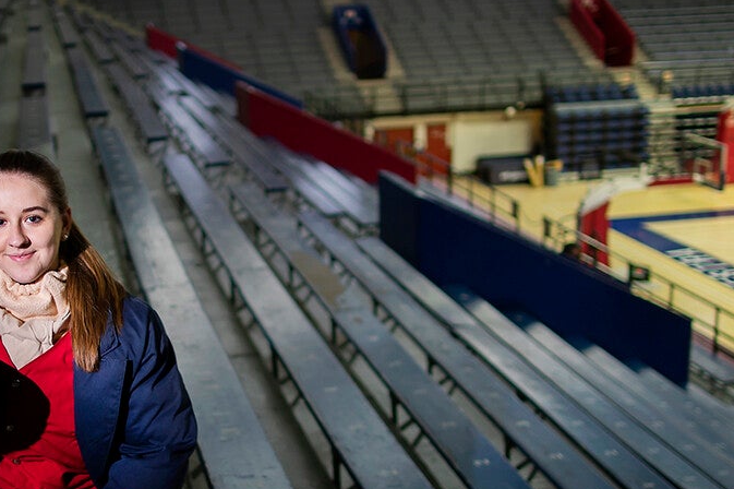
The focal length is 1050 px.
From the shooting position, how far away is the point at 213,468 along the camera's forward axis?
3484 mm

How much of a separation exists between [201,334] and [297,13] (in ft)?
79.5

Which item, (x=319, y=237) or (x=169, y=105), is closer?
(x=319, y=237)

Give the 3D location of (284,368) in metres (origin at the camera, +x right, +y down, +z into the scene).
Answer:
(-0.43, 0.64, 5.36)

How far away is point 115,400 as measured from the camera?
7.51ft

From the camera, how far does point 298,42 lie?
1059 inches

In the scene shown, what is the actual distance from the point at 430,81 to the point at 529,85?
2407mm

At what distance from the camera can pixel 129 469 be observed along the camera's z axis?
7.47 ft

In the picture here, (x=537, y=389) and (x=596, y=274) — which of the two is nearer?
(x=537, y=389)

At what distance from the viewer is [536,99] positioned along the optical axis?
26.2 m

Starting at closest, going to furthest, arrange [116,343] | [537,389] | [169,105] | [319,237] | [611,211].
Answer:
[116,343], [537,389], [319,237], [169,105], [611,211]

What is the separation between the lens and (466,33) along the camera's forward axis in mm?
27962

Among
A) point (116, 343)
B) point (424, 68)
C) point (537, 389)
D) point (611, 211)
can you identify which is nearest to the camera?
point (116, 343)

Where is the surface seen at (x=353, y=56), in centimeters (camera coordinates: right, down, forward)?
(-37, -465, 2623)

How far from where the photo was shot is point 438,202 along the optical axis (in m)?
10.4

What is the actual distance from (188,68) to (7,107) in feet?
32.7

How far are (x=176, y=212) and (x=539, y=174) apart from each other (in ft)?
57.0

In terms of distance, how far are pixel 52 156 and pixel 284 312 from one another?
234 centimetres

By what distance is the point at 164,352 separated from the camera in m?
2.37

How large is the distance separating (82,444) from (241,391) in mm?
1852

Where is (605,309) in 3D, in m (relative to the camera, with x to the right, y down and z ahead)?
(2.06, 0.57, 9.39)

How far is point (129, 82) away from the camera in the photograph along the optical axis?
13.5 meters
